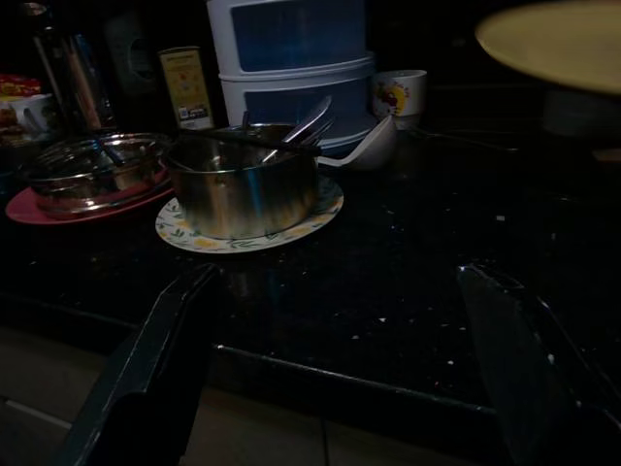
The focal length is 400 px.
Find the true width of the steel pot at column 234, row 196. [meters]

0.088

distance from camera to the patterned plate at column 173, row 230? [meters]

0.374

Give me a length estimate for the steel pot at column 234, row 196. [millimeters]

129

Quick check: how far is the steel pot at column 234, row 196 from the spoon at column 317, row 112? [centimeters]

14.0

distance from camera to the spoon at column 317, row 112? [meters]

0.407

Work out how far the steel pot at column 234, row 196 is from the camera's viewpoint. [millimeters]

331

